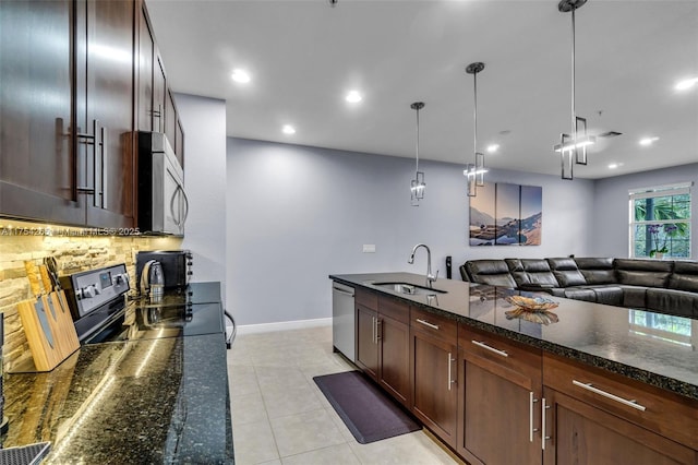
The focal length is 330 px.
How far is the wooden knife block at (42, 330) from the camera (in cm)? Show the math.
Opposite edges: (29, 299), (51, 370)
True size ~ 24.0 cm
Size in the image = sqrt((51 - 29)**2 + (370 - 299)**2) = 74 px
Distance from the camera = focal length * true size / size in the image = 330 * 24.0 / 74 = 107.0 cm
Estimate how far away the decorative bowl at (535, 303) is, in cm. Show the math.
Opposite edges: (507, 300), (558, 305)
True size ~ 29.0 cm
Size in the image = sqrt((558 - 507)**2 + (305 - 300)**2) = 51 px
Distance from the camera = focal length * true size / size in the image = 330 * 29.0 / 51 = 187.6 cm
